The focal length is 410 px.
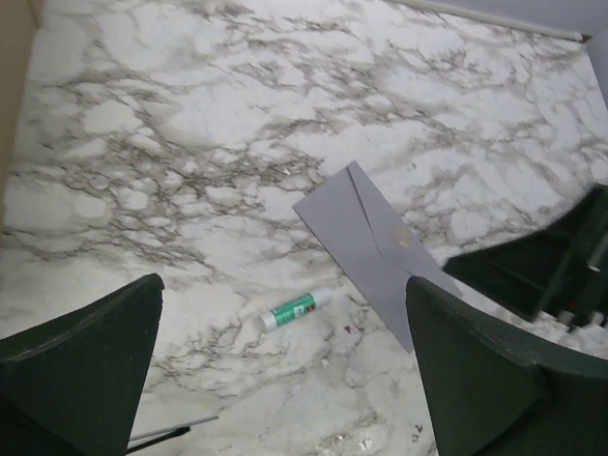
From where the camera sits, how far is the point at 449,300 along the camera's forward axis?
0.382ft

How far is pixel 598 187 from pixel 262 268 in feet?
1.011

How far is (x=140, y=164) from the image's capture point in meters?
0.435

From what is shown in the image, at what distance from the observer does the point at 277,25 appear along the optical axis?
0.555m

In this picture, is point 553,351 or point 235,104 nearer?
point 553,351

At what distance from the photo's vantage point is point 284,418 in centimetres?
40.7

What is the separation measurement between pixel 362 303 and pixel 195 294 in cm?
18.9

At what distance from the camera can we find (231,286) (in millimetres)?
429

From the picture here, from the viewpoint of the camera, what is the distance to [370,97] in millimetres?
571

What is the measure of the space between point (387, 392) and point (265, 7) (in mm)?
520

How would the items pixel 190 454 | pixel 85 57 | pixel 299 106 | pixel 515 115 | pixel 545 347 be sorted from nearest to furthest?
1. pixel 545 347
2. pixel 190 454
3. pixel 85 57
4. pixel 299 106
5. pixel 515 115

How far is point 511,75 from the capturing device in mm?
692

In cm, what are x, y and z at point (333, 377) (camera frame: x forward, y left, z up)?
(43.6, -3.1, -16.2)

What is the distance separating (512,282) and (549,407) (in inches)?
10.02

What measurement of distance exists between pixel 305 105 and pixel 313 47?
0.098m

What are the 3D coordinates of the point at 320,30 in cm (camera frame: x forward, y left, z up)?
(57.9, -2.3, 28.0)

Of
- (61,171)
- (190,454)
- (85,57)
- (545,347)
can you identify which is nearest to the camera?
(545,347)

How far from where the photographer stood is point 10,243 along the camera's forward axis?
372 millimetres

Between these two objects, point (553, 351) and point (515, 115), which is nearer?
point (553, 351)

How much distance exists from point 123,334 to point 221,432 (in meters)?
0.317

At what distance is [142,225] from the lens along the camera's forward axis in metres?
0.417

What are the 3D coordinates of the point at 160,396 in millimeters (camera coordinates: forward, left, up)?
(376, 135, -158)

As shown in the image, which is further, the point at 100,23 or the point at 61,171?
the point at 100,23
